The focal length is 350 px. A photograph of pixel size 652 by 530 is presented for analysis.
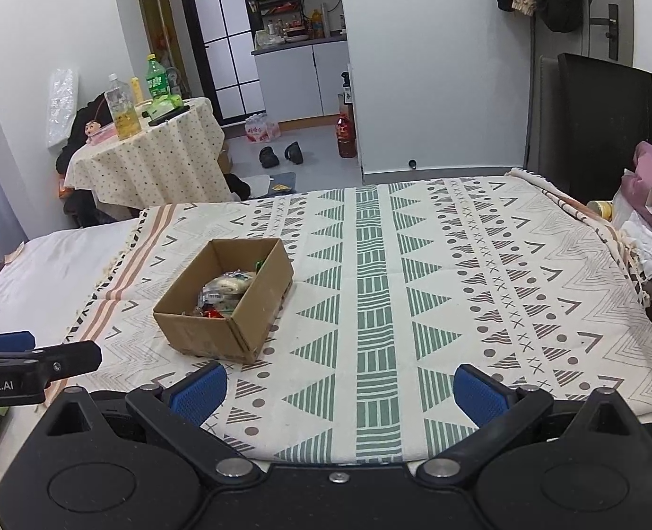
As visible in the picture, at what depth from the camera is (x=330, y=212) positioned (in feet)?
2.799

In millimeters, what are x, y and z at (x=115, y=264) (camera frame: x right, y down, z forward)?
(-577, -6, 844)

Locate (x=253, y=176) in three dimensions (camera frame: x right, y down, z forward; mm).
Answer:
(-485, -595, 2281)

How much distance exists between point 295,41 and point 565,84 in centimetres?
253.0

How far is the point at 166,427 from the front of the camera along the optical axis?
66mm

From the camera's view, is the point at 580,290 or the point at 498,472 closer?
the point at 498,472

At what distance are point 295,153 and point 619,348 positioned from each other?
2181 millimetres

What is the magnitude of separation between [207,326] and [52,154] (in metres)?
1.795

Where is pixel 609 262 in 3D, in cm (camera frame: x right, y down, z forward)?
(52.1, -1.1, 49.6)

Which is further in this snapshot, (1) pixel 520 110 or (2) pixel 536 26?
(1) pixel 520 110

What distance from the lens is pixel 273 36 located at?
2.563 metres

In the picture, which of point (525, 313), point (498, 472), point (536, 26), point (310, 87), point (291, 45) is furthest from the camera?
point (310, 87)

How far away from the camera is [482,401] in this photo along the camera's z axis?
0.328 feet

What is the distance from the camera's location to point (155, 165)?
40.89 inches

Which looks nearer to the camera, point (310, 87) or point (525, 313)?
point (525, 313)

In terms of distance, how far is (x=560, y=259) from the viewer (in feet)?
1.856

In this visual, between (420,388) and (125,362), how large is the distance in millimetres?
509

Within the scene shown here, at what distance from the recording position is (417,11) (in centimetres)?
133.1

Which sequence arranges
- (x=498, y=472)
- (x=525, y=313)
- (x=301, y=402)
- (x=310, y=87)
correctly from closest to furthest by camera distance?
(x=498, y=472) < (x=301, y=402) < (x=525, y=313) < (x=310, y=87)

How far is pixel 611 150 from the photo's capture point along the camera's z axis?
0.682 m

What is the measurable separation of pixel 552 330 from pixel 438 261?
25.4cm

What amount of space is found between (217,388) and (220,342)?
0.390 meters

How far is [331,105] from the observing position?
2.811m
